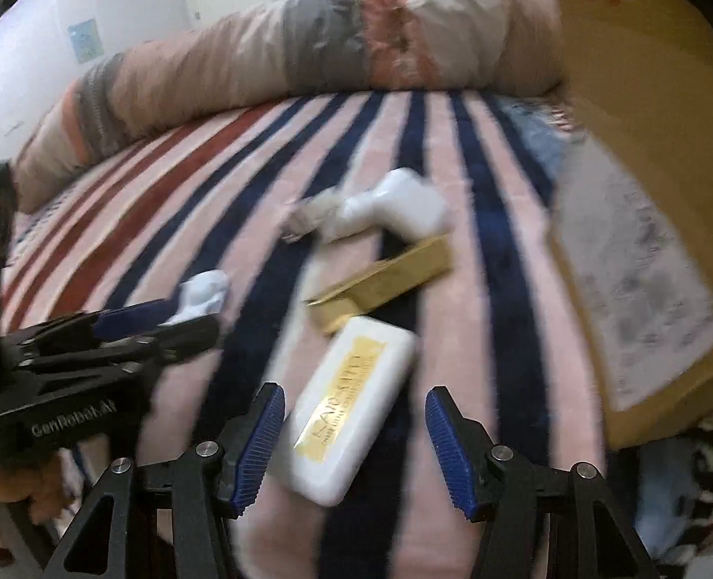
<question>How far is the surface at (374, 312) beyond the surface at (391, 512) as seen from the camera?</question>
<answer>Measured from the camera, the surface at (374, 312) sits behind the surface at (391, 512) by 66 mm.</answer>
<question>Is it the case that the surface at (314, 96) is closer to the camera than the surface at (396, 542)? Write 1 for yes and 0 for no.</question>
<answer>0</answer>
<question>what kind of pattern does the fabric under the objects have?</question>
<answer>it has long stripes in pink, navy and rusty red.</answer>
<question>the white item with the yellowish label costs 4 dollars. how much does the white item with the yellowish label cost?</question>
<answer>it costs 4 dollars.</answer>
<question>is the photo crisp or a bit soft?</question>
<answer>a bit soft and blurry</answer>
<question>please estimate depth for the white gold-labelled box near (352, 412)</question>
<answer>The scene depth at the white gold-labelled box near (352, 412) is 111 mm.</answer>
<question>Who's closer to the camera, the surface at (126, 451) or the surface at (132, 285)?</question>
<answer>Of the surface at (126, 451) and the surface at (132, 285), the shallower in depth is the surface at (126, 451).</answer>
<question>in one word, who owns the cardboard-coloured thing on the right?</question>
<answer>unknown</answer>
